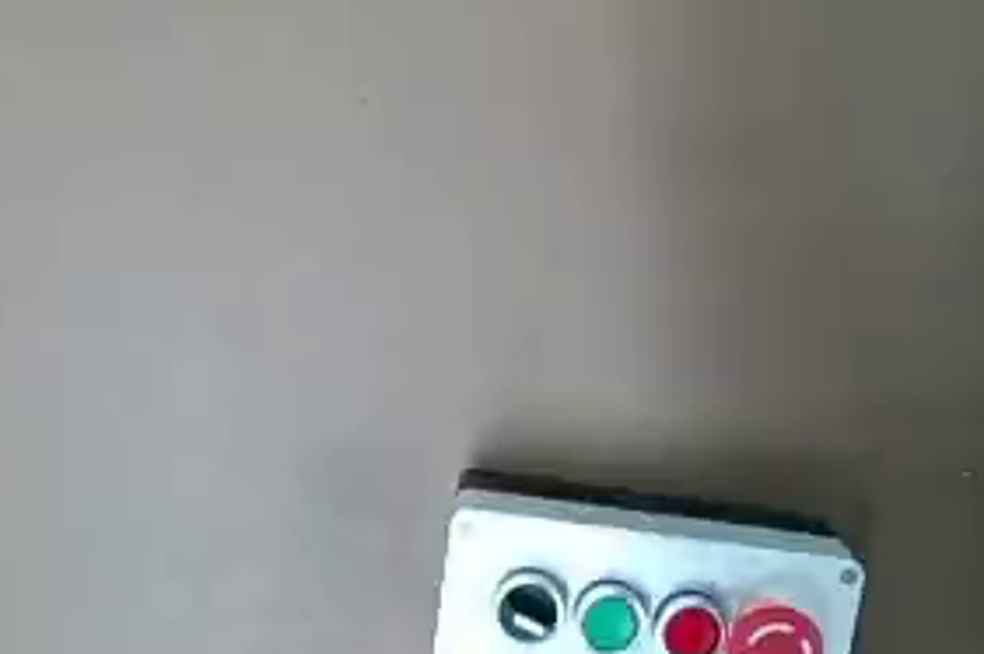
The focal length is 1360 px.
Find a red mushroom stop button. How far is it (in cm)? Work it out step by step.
Location: (775, 652)
Opposite edges: (726, 650), (821, 650)
Size in the image = 821 - 726 = 95 px
True size ≈ 3.8 cm
Depth = focal length * true size / size in the image = 1360 * 3.8 / 95 = 54.4 cm
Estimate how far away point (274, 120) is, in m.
0.59
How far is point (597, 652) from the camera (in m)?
0.55
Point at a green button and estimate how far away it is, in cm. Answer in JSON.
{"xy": [611, 617], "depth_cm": 54.7}
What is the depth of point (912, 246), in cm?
60.1
